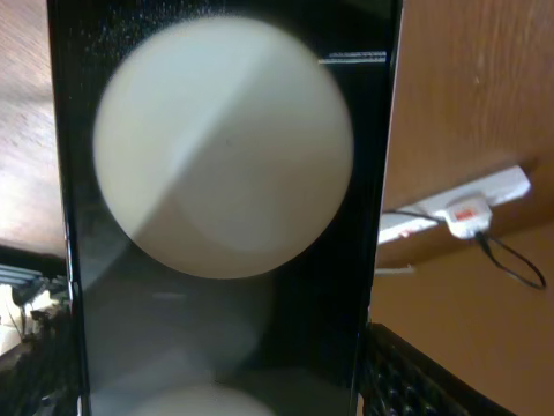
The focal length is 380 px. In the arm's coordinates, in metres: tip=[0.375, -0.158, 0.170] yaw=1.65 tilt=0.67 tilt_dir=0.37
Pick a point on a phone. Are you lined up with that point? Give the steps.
Phone: pixel (245, 341)
Where the gripper would land if lowered straight down: (223, 341)
Gap right in the image ≈ 0.005 m
Gap up in the image ≈ 0.008 m
Image right, in the arm's axes = (cos(yaw), sin(yaw)) = (cos(1.65), sin(1.65)) = (-0.079, 0.997)
Image up, in the arm's axes = (-sin(yaw), cos(yaw)) = (-0.997, -0.079)
Move = gap right × image right + gap up × image up = 0.005 × (-0.079, 0.997) + 0.008 × (-0.997, -0.079) = (-0.008, 0.004) m
New position = tip + move = (0.375, -0.158) + (-0.008, 0.004) = (0.367, -0.154) m
Length of the move = √((-0.008)² + 0.004²) = 0.009 m
Lined up (within 0.02 m)? 0.009 < 0.02, so yes
